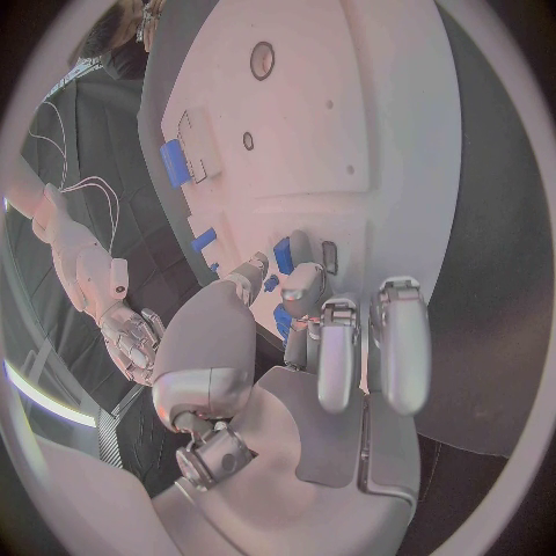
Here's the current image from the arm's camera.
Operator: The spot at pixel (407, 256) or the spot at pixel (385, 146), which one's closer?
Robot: the spot at pixel (385, 146)
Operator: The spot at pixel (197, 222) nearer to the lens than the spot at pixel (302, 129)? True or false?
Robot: false
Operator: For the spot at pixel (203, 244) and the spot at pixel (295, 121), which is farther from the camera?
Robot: the spot at pixel (203, 244)
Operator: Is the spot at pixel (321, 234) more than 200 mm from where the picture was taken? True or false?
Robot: false
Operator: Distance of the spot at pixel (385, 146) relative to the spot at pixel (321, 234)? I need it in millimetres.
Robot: 64 mm
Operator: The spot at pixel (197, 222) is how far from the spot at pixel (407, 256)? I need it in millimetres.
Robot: 305 mm
